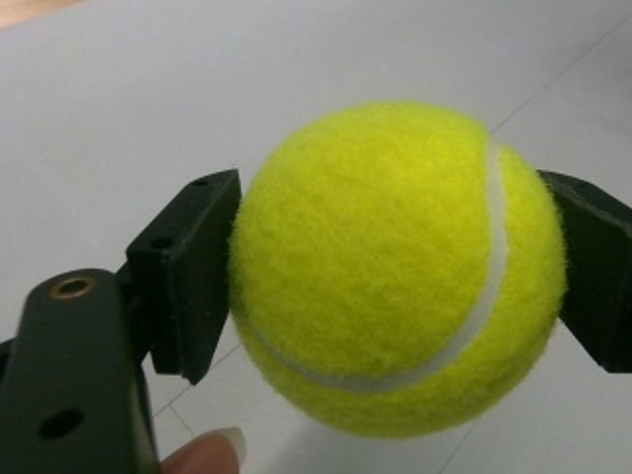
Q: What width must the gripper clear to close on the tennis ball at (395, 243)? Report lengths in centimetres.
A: 6.7
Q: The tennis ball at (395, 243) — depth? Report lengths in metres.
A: 0.071
